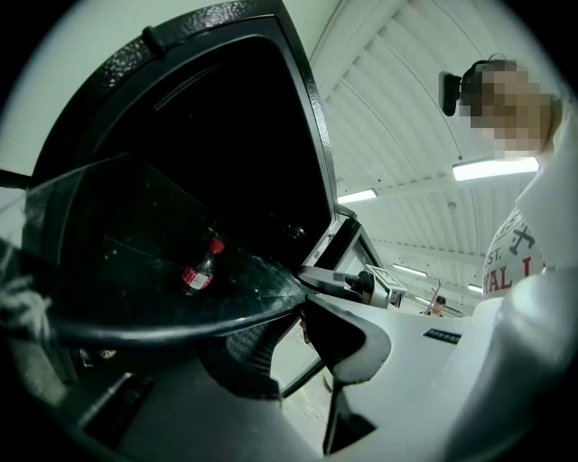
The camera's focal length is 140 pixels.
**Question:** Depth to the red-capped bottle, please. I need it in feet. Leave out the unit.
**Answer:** 0.7

